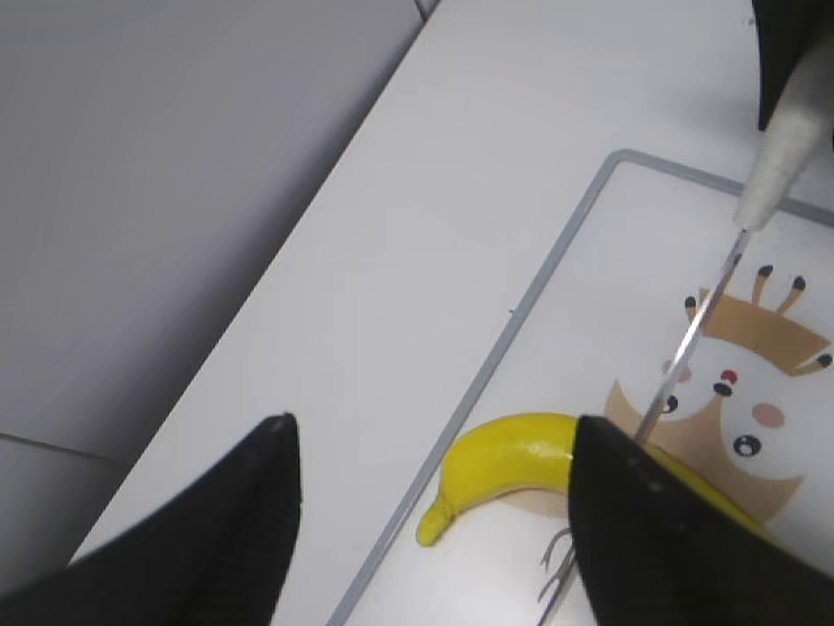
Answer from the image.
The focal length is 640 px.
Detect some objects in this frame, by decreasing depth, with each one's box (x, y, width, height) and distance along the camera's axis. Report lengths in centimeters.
1. white tray: [328, 150, 506, 476], 34.3 cm
2. yellow banana: [417, 413, 347, 133], 29.4 cm

